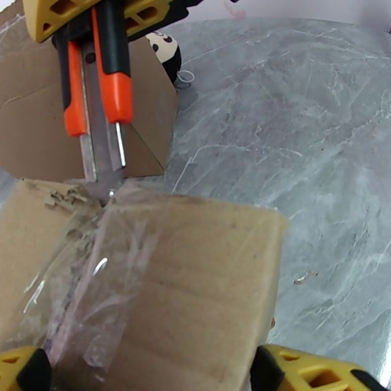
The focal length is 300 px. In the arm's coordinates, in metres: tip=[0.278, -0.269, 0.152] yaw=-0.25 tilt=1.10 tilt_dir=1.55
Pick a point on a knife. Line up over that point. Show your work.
Knife: pixel (99, 90)
Where the gripper would land: (159, 362)
Offset right in the picture ≈ -0.008 m
Offset up in the picture ≈ 0.097 m
Picture right, in the arm's axes = (cos(yaw), sin(yaw)) = (cos(-0.25), sin(-0.25)) = (0.969, -0.247)
Picture up, in the arm's axes = (-sin(yaw), cos(yaw)) = (0.247, 0.969)
Move = offset right × picture right + offset up × picture up = -0.008 × (0.969, -0.247) + 0.097 × (0.247, 0.969) = (0.016, 0.096) m
New position = tip + move = (0.278, -0.269) + (0.016, 0.096) = (0.294, -0.173) m
Distance to move = √(0.016² + 0.096²) = 0.097 m
Lined up already (within 0.02 m)? 0.097 ≥ 0.02, so no
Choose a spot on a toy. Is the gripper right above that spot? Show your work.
Toy: pixel (163, 50)
Where the gripper would land: (159, 362)
Offset right in the picture ≈ -0.015 m
Offset up in the picture ≈ 0.372 m
Picture right, in the arm's axes = (cos(yaw), sin(yaw)) = (cos(-0.25), sin(-0.25)) = (0.969, -0.247)
Picture up, in the arm's axes = (-sin(yaw), cos(yaw)) = (0.247, 0.969)
Move = offset right × picture right + offset up × picture up = -0.015 × (0.969, -0.247) + 0.372 × (0.247, 0.969) = (0.077, 0.364) m
New position = tip + move = (0.278, -0.269) + (0.077, 0.364) = (0.355, 0.095) m
Distance to move = √(0.077² + 0.364²) = 0.372 m
Lined up (within 0.02 m)? 0.372 ≥ 0.02, so no
